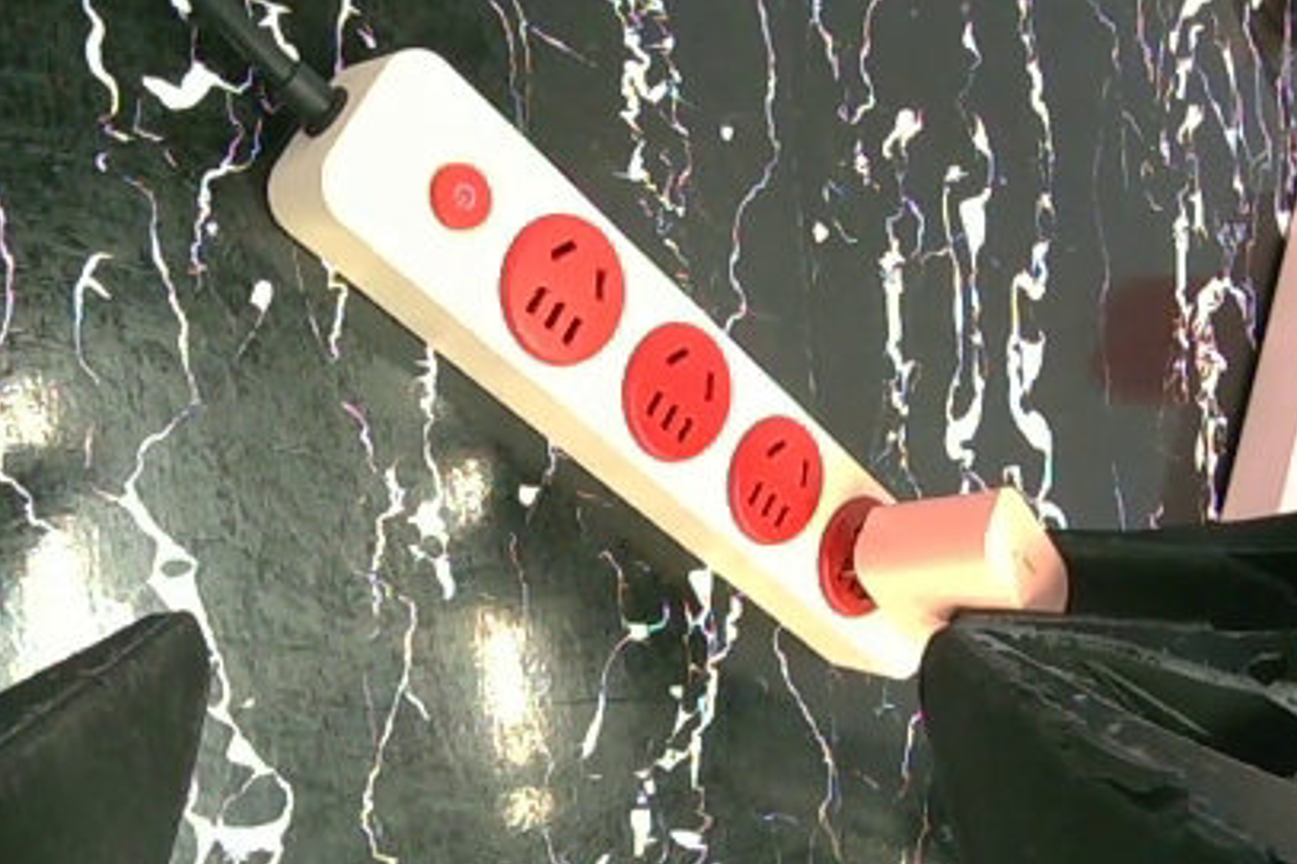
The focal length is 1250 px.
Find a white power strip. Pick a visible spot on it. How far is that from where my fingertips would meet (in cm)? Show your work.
Where the fingertips would meet: pixel (565, 654), depth ≈ 14.9 cm
White power strip: pixel (419, 196), depth ≈ 27.8 cm
Forward = object depth − fingertip depth = 27.8 − 14.9 = 12.9 cm
Right of the fingertips ≈ -3.4 cm
Down from the fingertips ≈ -8.6 cm
Distance = √(forward² + right² + down²) = √(12.9² + (-3.4)² + (-8.6)²) = 15.9 cm
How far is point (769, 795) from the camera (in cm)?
40.6
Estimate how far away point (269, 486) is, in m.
0.294
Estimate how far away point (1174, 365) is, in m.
0.535
